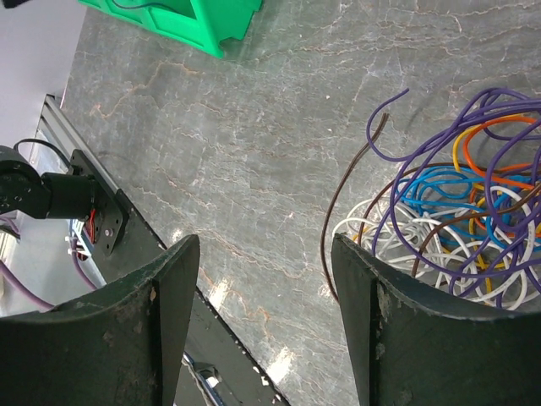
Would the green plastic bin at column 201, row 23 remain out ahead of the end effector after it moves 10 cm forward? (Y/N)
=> Y
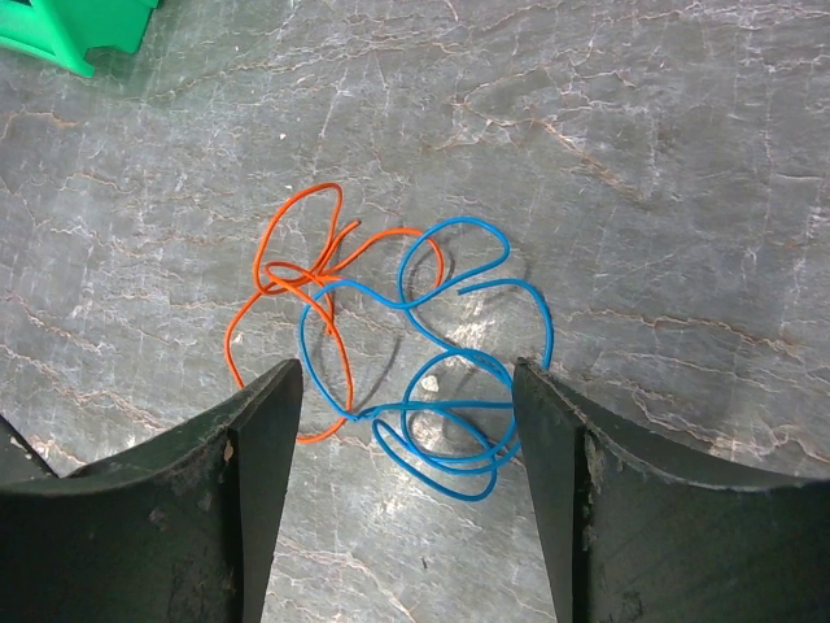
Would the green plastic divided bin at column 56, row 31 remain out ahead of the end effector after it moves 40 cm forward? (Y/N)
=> N
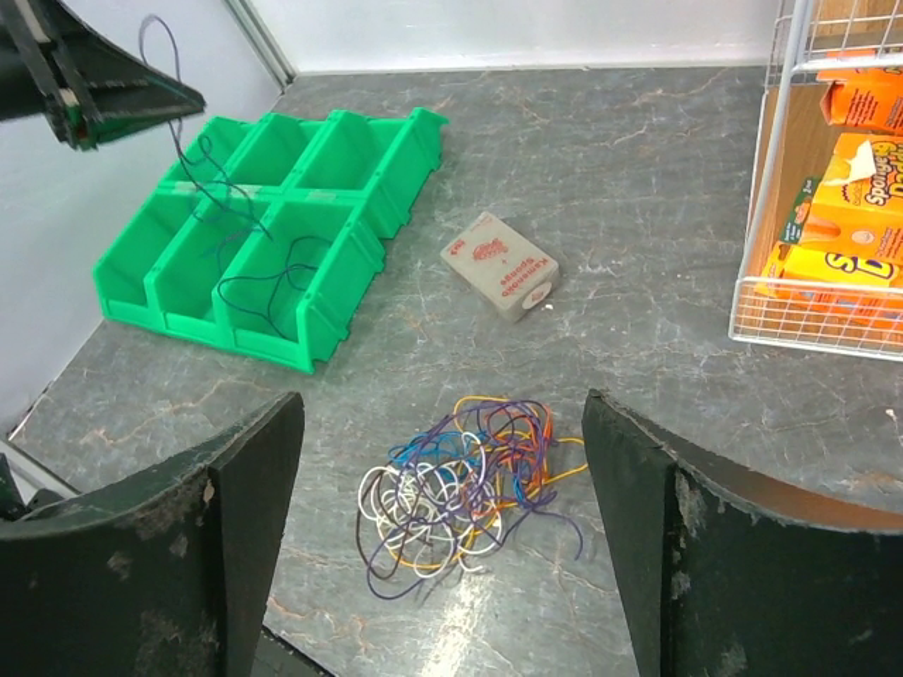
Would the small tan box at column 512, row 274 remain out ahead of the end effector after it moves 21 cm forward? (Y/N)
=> Y
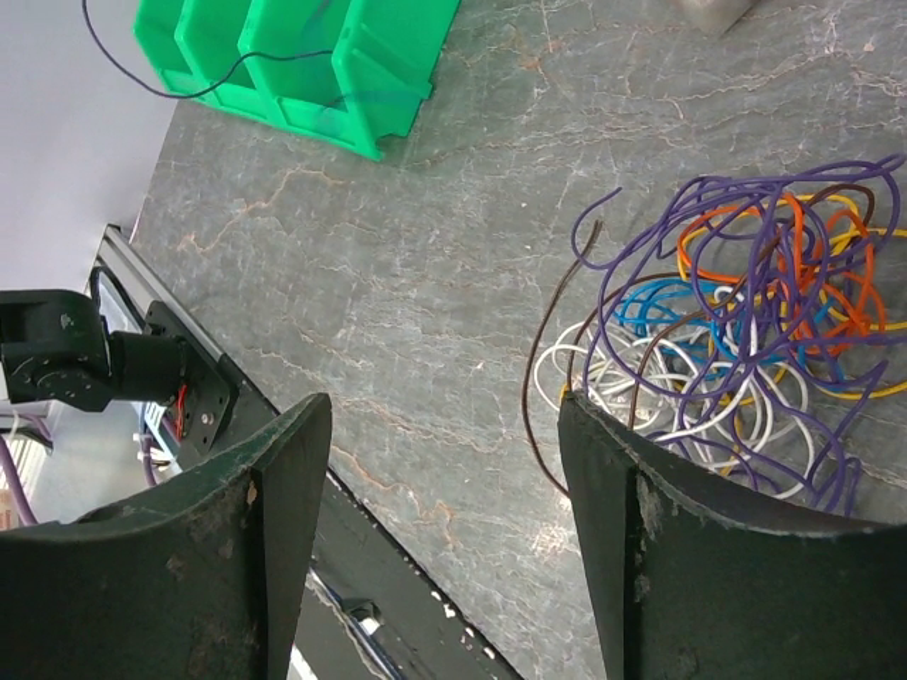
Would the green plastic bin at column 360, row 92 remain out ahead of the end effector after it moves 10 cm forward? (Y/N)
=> Y
